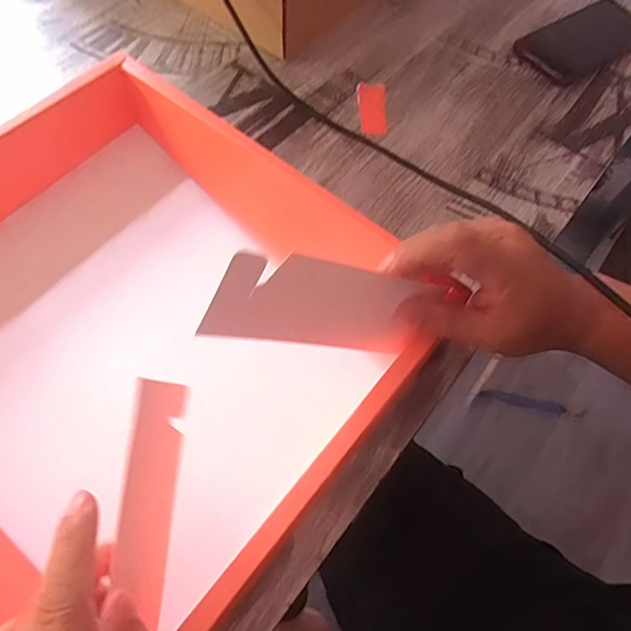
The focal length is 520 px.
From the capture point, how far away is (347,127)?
50.8 cm

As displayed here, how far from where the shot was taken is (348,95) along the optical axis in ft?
1.727

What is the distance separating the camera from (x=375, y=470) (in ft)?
1.168

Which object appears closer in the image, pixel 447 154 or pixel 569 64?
pixel 447 154

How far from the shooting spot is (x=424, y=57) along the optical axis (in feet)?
1.833

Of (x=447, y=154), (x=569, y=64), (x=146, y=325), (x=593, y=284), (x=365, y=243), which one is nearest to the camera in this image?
(x=593, y=284)

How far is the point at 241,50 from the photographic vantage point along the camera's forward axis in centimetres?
53.9

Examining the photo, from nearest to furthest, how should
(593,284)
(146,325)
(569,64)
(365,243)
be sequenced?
(593,284)
(365,243)
(146,325)
(569,64)

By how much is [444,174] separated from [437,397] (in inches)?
8.35

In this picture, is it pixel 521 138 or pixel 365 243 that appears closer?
pixel 365 243

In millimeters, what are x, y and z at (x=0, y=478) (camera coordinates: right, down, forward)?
(-218, 113, 366)

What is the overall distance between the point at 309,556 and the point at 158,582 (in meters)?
0.090

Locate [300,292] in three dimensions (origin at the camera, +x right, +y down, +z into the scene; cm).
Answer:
(-0.8, -1.2, 27.6)

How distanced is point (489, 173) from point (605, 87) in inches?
7.74

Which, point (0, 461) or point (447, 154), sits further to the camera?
point (447, 154)

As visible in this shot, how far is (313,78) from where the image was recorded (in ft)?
1.746

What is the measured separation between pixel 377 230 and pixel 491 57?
33.1cm

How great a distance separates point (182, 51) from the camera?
21.27 inches

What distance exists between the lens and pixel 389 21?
0.587 meters

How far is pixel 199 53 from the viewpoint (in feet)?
1.780

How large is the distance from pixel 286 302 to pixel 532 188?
31.7 cm

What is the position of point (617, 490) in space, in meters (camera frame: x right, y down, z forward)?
(0.589, 0.340, 1.019)

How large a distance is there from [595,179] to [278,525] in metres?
0.420
